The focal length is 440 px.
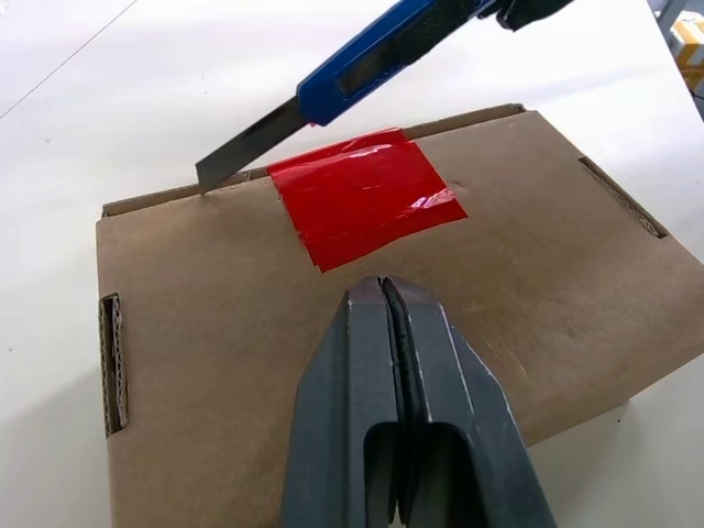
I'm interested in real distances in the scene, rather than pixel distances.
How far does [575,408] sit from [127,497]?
9.9cm

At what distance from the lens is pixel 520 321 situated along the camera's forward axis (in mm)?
105

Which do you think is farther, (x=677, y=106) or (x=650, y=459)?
(x=677, y=106)

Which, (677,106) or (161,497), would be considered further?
(677,106)

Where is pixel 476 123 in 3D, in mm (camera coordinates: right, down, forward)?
(46, -50, 154)

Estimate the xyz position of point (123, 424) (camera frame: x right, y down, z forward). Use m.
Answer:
(-0.046, 0.034, 0.088)

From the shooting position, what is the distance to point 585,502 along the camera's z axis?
0.415ft

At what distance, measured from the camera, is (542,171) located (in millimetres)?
136

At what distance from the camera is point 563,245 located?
12.0 cm

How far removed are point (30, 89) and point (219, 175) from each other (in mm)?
229

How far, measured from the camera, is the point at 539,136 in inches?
5.81

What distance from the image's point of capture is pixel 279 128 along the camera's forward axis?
123 millimetres

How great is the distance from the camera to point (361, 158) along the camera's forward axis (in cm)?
13.9

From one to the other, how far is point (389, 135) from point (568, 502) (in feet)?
0.419

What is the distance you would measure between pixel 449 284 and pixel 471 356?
43 mm

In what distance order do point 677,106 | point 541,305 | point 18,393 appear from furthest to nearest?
point 677,106 > point 18,393 > point 541,305

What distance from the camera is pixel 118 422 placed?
0.094 m

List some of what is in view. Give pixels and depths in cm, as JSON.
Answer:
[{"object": "slim blue cutter", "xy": [381, 54], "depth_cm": 10.8}]
